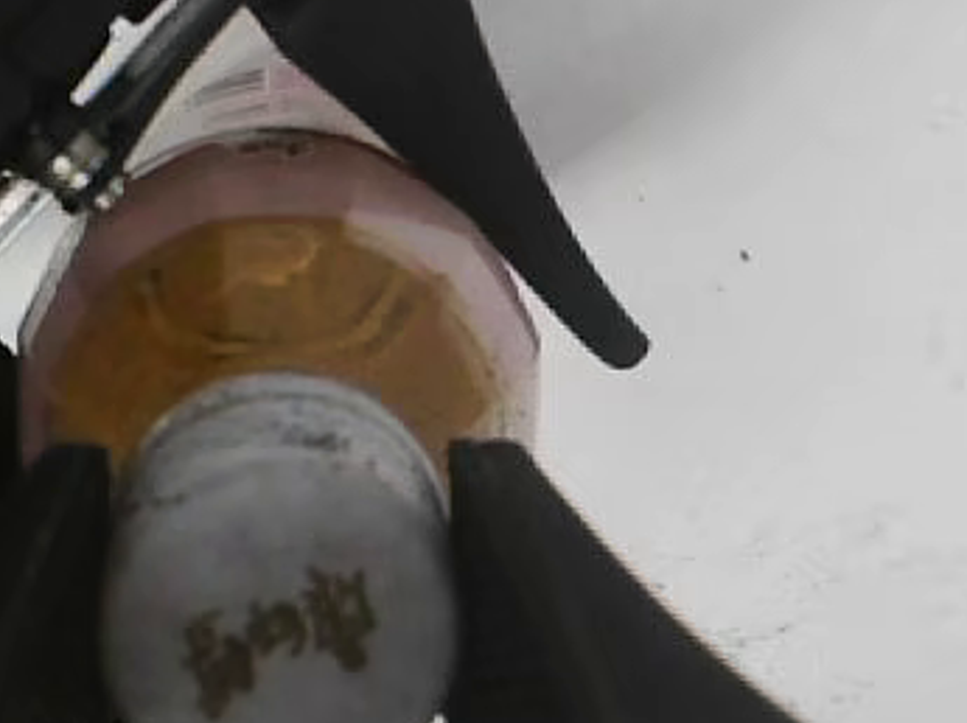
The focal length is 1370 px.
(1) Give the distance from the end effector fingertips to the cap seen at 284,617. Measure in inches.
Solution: Approximately 0.7 inches.
